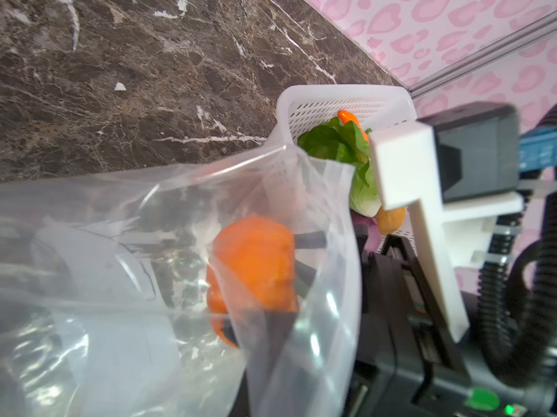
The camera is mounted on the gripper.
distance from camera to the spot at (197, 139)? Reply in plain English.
The depth of the spot at (197, 139) is 28.0 cm.
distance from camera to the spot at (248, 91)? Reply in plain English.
The depth of the spot at (248, 91) is 34.0 cm.
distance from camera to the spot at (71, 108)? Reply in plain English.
The depth of the spot at (71, 108) is 20.6 cm.
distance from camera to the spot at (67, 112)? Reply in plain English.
The depth of the spot at (67, 112) is 20.4 cm.
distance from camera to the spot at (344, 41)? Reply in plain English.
The depth of the spot at (344, 41) is 52.9 cm.
